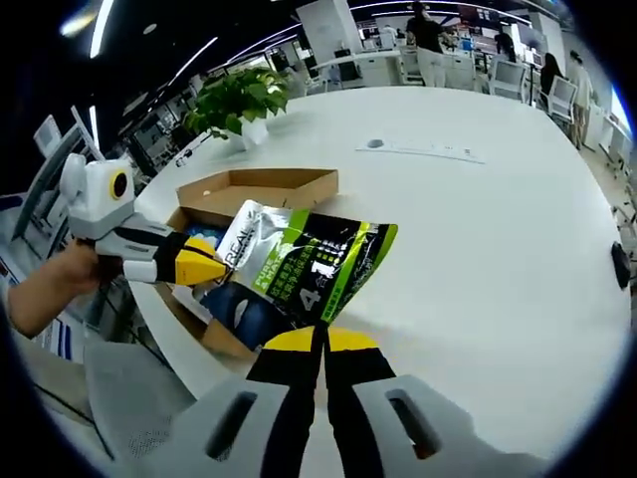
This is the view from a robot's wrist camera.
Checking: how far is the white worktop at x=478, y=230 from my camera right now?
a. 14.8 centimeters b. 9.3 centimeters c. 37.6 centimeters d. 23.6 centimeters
d
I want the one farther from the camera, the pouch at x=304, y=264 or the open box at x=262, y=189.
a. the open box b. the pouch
a
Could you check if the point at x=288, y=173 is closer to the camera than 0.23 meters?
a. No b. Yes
a
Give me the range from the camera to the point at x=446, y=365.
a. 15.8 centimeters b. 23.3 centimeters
a
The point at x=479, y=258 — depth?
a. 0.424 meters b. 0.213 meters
b
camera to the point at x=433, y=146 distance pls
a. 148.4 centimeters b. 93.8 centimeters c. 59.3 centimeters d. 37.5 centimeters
d
